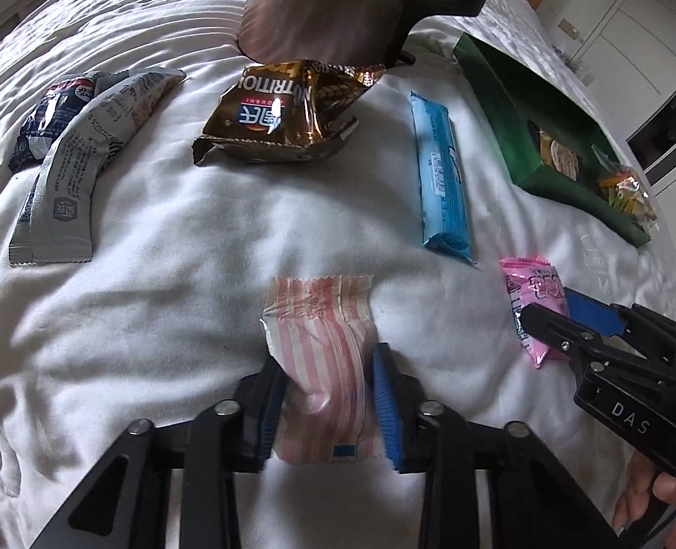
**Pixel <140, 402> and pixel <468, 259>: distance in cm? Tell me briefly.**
Estimated: 17 cm.

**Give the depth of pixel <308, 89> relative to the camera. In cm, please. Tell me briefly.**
Around 12 cm.

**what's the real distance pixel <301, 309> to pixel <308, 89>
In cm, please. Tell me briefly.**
~10 cm

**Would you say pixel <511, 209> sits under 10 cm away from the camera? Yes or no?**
no

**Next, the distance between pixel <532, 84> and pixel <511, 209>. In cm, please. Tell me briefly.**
Roughly 28 cm in a straight line.

